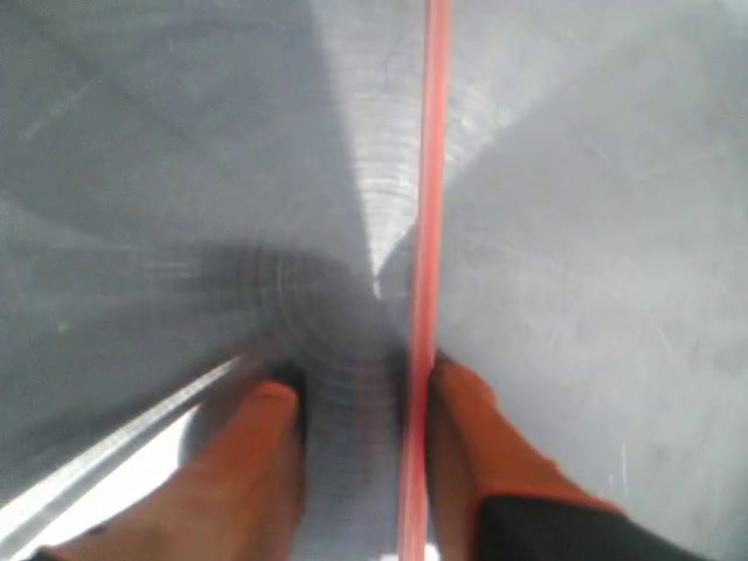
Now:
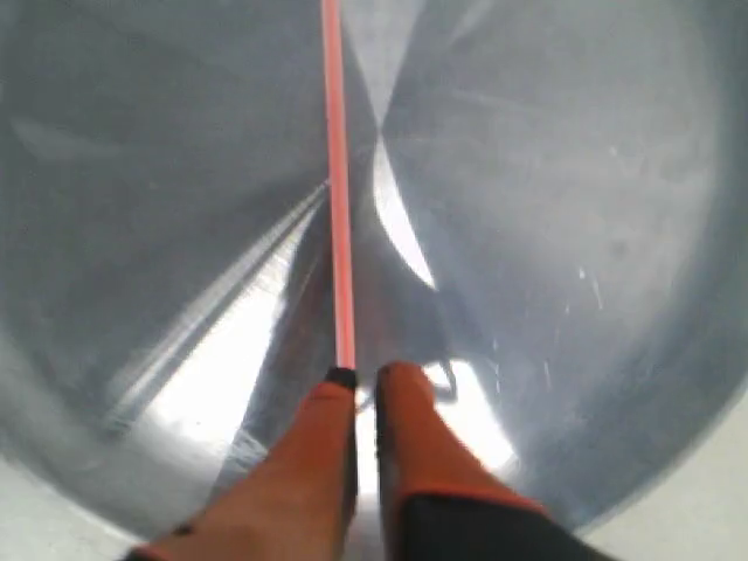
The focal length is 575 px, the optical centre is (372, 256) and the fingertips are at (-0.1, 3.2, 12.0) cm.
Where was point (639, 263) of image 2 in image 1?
[682, 476]
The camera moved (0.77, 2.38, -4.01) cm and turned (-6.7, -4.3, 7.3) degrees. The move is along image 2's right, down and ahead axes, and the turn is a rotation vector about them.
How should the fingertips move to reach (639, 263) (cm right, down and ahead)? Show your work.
In image 1: (682, 476)
Lens distortion: small
Corrected for the turn = (682, 476) rotated by (6.7, 4.3, -7.3) degrees = (750, 366)
Parallax in x = 750 - 639 = 111 px
Pixels from centre = 750 - 372 = 378 px
Depth = (focal length * move right - pixels from centre * move ahead) / parallax = (575 * 0.77 - 378 * (-4.01)) / 111 = (442.75 - (-1515.78)) / 111 = 1958.53 / 111 = 17.6 cm
Right of the camera = (x - centre x) * depth / focal length = (639 - 372) * 17.6 / 575 = 8.2 cm
Down from the camera = (y - centre y) * depth / focal length = (263 - 256) * 17.6 / 575 = 0.2 cm
Offset = (right, down, depth) - fingertips = (8.2, 0.2, 17.6) - (-0.1, 3.2, 12.0) = (8.3, -3.0, 5.6) cm
Would the fingertips close on that exact spot? no
